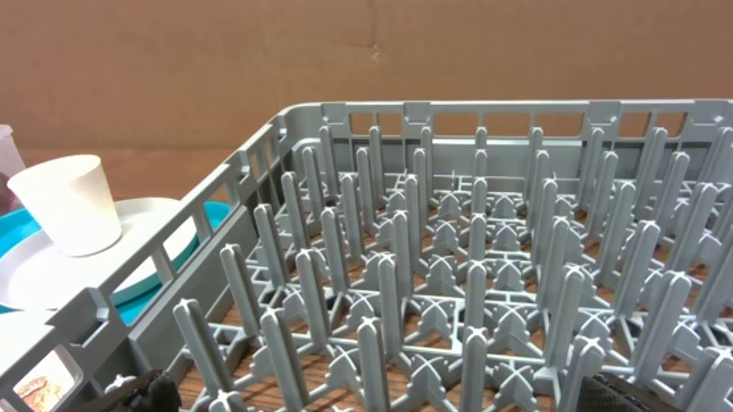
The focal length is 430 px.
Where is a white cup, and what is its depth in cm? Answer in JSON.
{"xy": [61, 191], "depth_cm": 39.0}
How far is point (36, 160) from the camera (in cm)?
71.3
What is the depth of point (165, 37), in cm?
60.9
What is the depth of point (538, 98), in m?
0.55
